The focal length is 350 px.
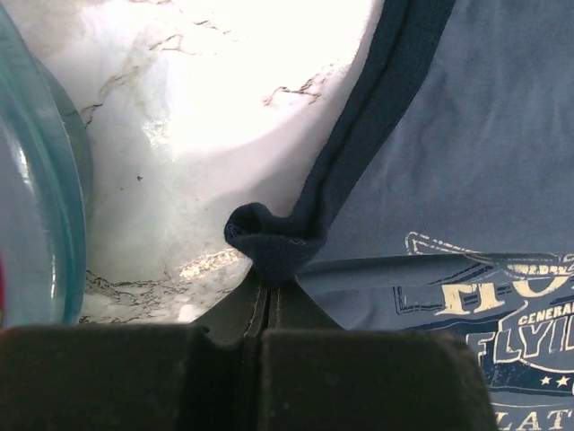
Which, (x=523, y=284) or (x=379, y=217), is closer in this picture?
(x=379, y=217)

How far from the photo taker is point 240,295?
9.9 centimetres

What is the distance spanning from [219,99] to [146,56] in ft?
0.102

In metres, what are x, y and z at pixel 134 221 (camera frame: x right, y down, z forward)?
(-0.070, 0.001, 0.158)

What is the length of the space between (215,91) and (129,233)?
0.245 ft

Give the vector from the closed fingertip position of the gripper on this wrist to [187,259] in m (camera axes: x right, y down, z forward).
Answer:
(-0.042, 0.000, 0.018)

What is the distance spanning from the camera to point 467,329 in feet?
0.620

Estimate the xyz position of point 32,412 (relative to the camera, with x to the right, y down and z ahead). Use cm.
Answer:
(-2.2, 1.6, 2.9)

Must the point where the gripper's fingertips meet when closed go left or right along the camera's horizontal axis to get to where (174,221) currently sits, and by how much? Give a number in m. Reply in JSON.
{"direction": "left", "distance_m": 0.046}

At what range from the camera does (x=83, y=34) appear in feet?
0.424

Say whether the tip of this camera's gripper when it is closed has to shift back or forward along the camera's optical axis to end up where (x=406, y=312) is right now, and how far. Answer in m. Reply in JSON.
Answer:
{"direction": "forward", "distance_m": 0.032}

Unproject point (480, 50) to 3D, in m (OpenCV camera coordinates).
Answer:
(0.077, -0.068, 0.140)

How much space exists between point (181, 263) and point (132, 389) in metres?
0.142

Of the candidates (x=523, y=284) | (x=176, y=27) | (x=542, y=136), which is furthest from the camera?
(x=523, y=284)

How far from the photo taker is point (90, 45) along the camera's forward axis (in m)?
0.131

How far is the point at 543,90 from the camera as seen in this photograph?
0.480 ft

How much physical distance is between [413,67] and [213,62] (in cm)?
7.9

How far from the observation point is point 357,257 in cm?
16.3

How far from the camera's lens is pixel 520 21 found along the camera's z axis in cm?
13.7

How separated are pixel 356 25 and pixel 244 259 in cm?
11.1

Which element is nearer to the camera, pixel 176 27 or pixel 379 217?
pixel 176 27

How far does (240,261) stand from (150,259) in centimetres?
4.3

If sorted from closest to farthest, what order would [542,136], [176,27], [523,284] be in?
[176,27] → [542,136] → [523,284]

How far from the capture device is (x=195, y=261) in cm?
16.8

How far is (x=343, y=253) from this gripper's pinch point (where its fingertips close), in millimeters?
34

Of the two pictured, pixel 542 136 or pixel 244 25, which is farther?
pixel 542 136

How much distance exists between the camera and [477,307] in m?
0.184
